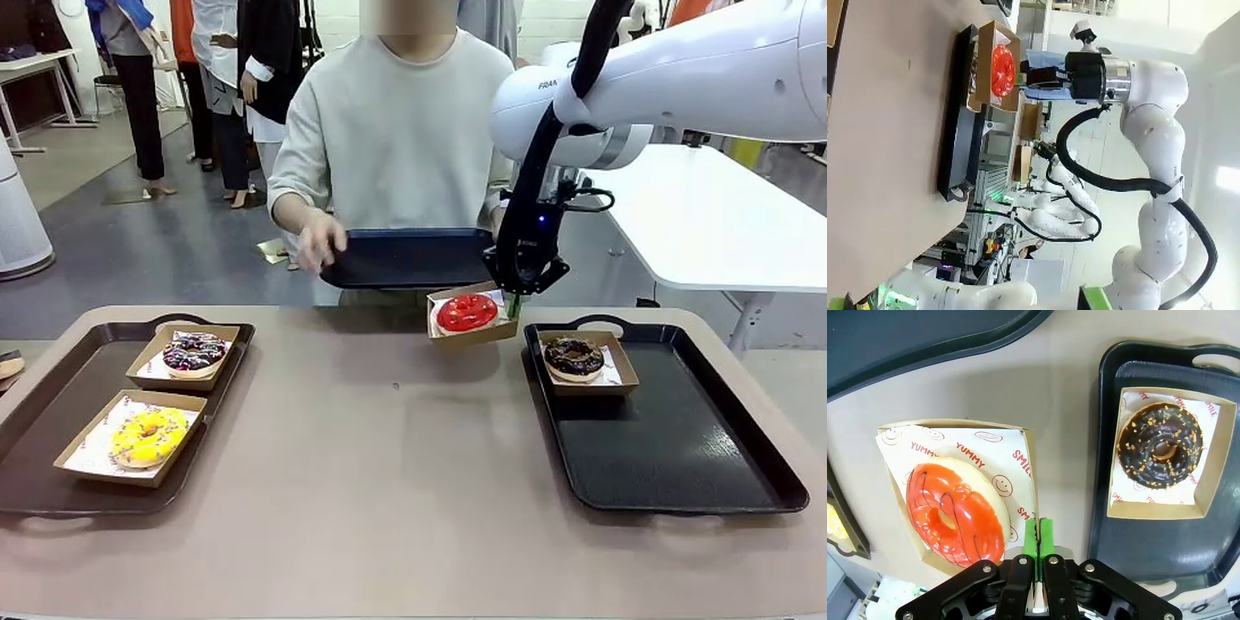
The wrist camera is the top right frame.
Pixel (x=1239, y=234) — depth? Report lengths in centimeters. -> 313.7 centimeters
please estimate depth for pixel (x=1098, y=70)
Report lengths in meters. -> 0.752 meters
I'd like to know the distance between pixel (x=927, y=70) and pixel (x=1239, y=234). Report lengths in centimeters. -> 320.1 centimeters
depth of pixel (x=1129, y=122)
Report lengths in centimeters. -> 80.6 centimeters
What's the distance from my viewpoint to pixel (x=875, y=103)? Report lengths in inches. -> 20.7 inches
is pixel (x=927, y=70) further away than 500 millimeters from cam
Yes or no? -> yes
